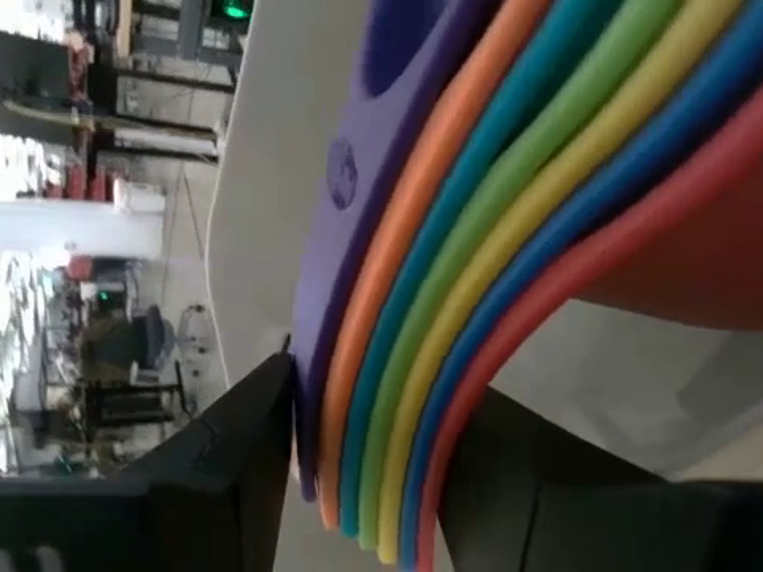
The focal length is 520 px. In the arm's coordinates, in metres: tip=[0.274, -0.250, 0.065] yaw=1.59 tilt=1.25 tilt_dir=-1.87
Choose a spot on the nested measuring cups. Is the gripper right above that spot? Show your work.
Nested measuring cups: at (490, 253)
Going straight down, the gripper lands at: (593, 360)
Offset right in the image ≈ 0.044 m (measured parallel to the ground, though from here the point appears left of the landing spot)
Offset up in the image ≈ 0.025 m
Image right, in the arm's axes = (cos(yaw), sin(yaw)) = (cos(1.59), sin(1.59)) = (-0.019, 1.000)
Image up, in the arm's axes = (-sin(yaw), cos(yaw)) = (-1.000, -0.019)
Move = offset right * image right + offset up * image up = 0.044 * (-0.019, 1.000) + 0.025 * (-1.000, -0.019) = (-0.026, 0.044) m
Target = tip + move = (0.274, -0.250) + (-0.026, 0.044) = (0.248, -0.206) m
Distance to move = sqrt((-0.026)^2 + 0.044^2) = 0.051 m
Lined up (within 0.02 m)? 0.051 >= 0.02, so no
